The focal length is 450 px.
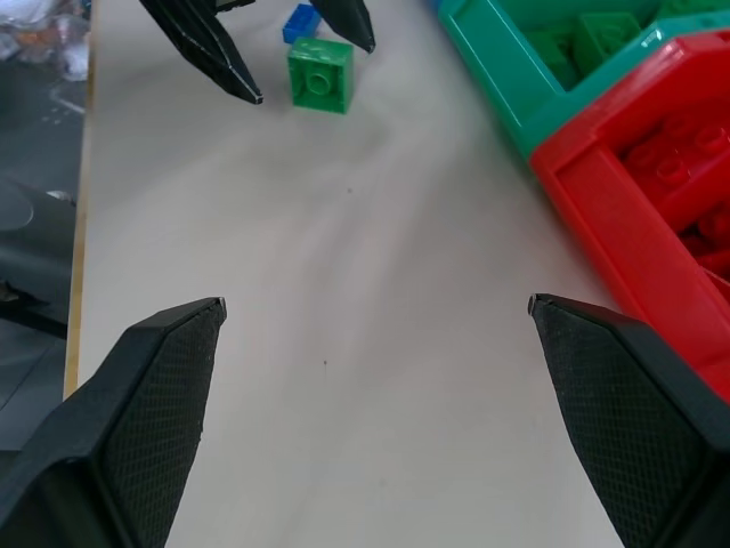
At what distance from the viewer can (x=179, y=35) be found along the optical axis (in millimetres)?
201

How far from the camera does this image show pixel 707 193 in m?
0.172

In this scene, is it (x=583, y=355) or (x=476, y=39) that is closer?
(x=583, y=355)

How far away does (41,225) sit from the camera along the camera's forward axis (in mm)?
376

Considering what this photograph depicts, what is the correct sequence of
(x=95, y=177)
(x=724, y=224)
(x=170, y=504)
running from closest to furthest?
1. (x=170, y=504)
2. (x=724, y=224)
3. (x=95, y=177)

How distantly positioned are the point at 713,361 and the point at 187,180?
0.782 ft

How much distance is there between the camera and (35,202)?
0.379m

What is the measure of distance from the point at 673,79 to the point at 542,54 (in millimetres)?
104

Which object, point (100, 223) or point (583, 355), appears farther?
point (100, 223)

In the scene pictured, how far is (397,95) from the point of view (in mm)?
273

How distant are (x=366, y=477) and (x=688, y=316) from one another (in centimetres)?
12.7

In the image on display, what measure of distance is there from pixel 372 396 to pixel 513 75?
171 millimetres

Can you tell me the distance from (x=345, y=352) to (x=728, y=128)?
0.169 metres

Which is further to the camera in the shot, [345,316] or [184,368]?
[345,316]

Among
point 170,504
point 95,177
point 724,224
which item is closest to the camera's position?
point 170,504

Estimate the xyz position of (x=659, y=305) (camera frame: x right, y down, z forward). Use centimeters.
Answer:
(11.1, 1.2, 16.4)

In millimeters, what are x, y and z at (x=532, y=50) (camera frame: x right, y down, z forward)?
(87, -111, 222)

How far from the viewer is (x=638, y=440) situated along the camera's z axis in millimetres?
66

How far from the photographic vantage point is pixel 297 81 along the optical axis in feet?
0.799

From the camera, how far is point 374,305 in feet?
0.649

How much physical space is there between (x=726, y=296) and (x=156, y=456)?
184 millimetres

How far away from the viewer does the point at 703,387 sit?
0.063 meters

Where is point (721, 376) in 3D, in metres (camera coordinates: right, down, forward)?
(0.117, 0.033, 0.143)
